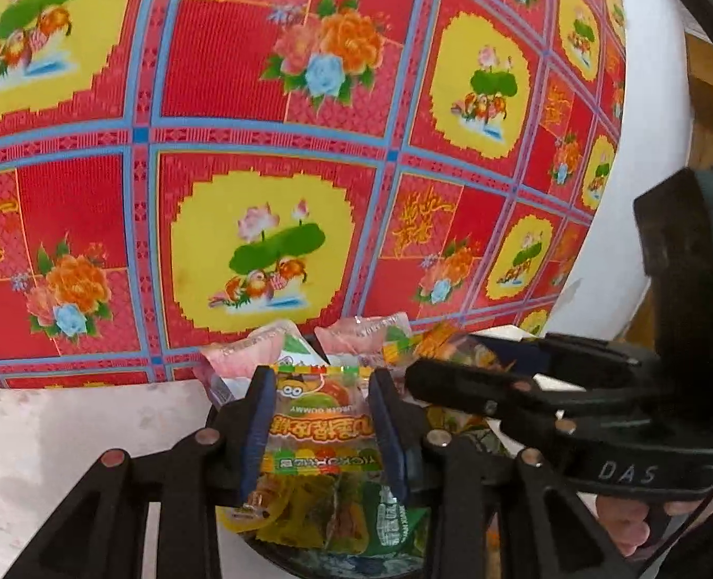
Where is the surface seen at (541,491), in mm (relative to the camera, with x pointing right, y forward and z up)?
(45, 55, -47)

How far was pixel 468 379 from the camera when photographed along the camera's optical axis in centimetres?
10.8

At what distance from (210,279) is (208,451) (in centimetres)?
13.0

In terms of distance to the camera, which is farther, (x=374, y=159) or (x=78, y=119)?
(x=374, y=159)

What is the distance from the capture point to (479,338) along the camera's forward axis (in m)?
0.15

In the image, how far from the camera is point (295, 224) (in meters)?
0.18

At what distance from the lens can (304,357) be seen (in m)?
0.18

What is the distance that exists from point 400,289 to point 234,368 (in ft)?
0.51

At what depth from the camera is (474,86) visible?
18.7cm

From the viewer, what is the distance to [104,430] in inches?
5.14

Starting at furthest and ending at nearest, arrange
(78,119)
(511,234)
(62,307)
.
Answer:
(511,234) > (62,307) > (78,119)

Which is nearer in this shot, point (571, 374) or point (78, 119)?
point (78, 119)

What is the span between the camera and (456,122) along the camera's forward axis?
0.20 meters

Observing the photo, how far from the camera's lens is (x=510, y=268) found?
1.106ft

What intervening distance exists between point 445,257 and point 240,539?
0.25 meters

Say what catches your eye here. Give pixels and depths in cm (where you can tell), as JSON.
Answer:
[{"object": "gummy packet", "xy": [319, 432], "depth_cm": 10.3}, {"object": "white desk", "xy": [19, 449]}]

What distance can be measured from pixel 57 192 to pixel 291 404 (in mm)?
155

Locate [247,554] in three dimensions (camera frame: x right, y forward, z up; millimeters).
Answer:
(-46, 105, -124)
